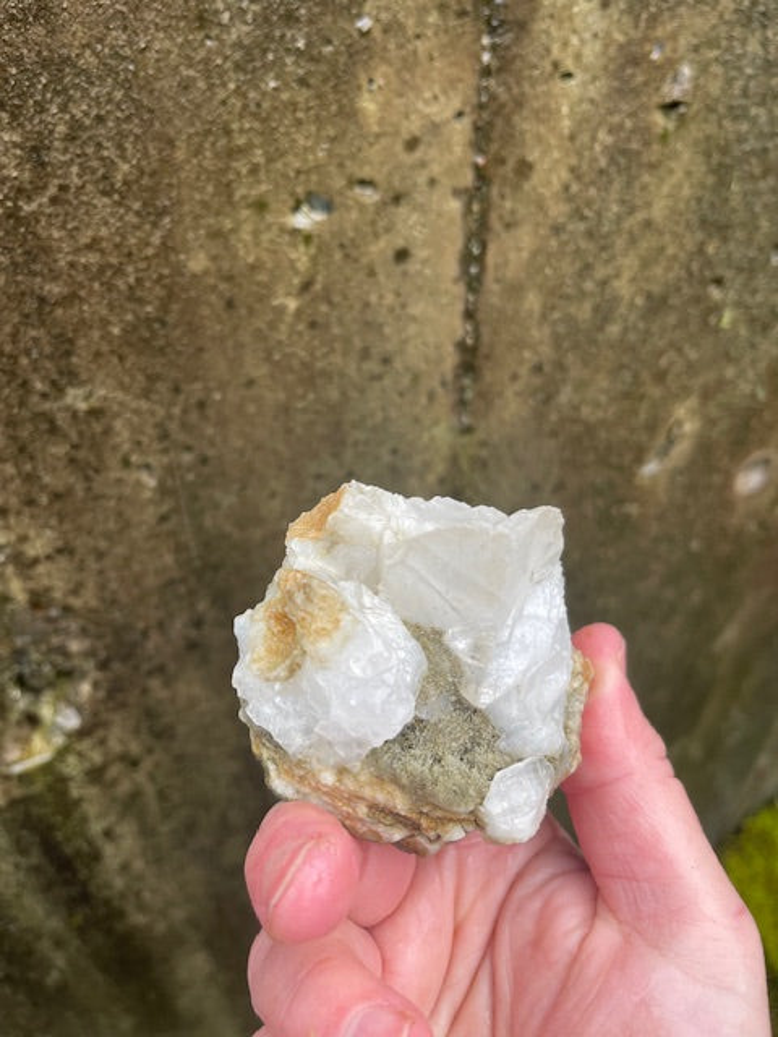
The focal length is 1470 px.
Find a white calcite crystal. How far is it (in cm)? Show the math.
Pixel: (415, 668)
Endpoints: (347, 483), (487, 836)
Apparent size = √((487 − 347)² + (836 − 483)²) = 380 px
True size ≈ 7.6 cm
Depth = focal length × true size ÷ apparent size = 1470 × 7.6 ÷ 380 = 29.4 cm
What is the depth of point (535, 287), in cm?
37.3
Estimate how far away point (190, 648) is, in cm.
38.4
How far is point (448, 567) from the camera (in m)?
0.30
